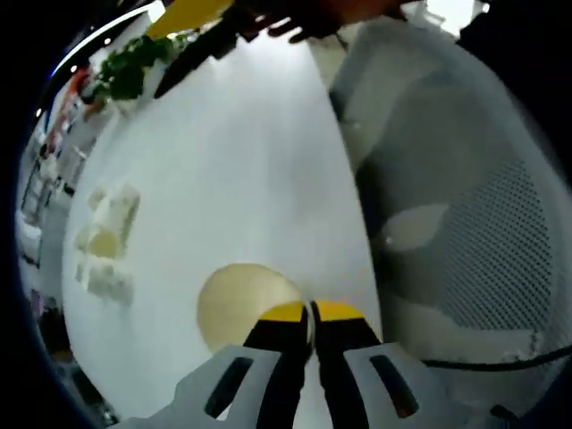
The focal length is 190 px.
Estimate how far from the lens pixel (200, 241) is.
19.3 centimeters

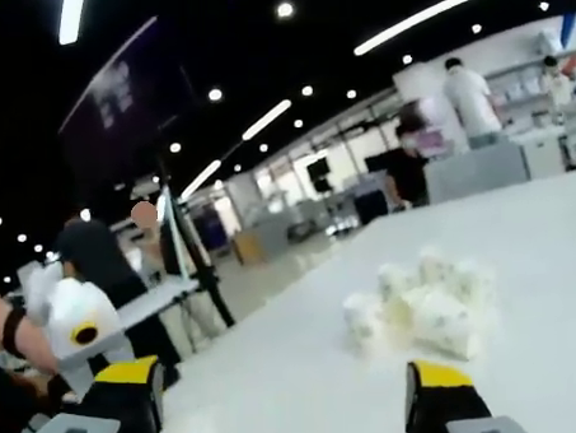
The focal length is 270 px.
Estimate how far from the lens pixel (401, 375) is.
26.7 centimeters

